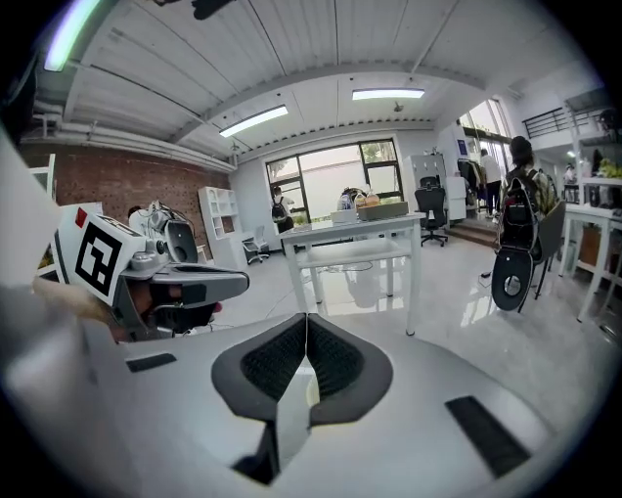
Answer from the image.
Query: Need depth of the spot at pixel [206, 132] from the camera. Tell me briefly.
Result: About 6.8 feet from the camera.
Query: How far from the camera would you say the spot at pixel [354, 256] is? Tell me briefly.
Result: Estimated at 2.8 feet.
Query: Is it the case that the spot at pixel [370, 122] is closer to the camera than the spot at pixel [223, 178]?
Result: Yes
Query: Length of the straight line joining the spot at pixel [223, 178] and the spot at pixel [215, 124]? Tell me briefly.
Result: Approximately 5.9 feet.
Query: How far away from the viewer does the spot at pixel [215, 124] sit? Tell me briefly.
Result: I'd estimate 6.4 feet.
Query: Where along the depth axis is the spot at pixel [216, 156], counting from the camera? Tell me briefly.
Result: Roughly 10.2 feet.
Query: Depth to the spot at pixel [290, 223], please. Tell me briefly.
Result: The camera is 11.3 feet from the spot at pixel [290, 223].
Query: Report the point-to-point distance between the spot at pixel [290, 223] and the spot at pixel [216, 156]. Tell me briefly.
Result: My estimate is 9.2 feet.
